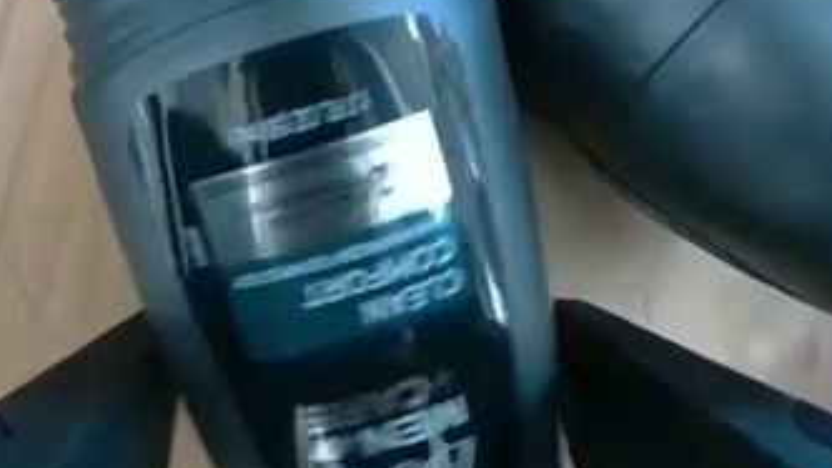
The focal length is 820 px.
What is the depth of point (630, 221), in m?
0.109
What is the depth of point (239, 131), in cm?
7.8
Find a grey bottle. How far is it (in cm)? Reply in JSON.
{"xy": [294, 101], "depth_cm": 7.7}
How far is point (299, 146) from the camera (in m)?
0.078
